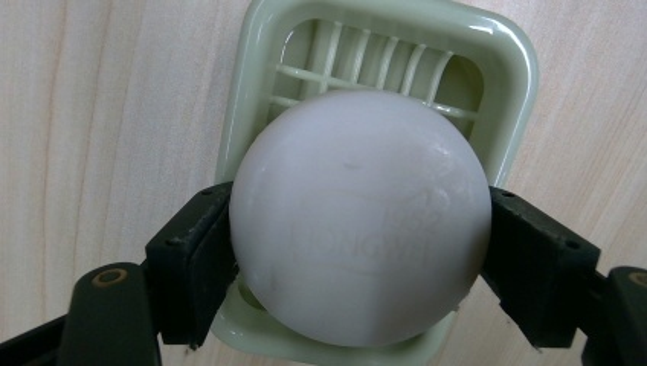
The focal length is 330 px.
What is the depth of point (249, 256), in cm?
7.7
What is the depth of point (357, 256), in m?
0.074
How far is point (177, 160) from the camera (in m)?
0.129
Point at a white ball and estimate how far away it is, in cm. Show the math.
Position in the image: (360, 209)
Edge pixels: (231, 218), (490, 218)
Apparent span = 490 − 231 = 259 px
Actual span ≈ 6.0 cm
Depth = focal length × actual span / apparent span = 330 × 6.0 / 259 = 7.6 cm
